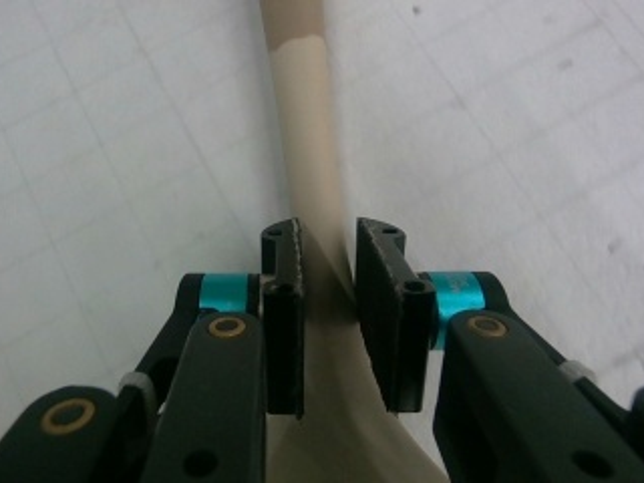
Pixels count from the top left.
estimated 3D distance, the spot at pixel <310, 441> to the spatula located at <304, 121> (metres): 0.072
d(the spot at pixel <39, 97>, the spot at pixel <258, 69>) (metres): 0.066
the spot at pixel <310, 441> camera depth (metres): 0.092
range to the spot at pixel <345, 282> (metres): 0.097
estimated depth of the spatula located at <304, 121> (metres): 0.106
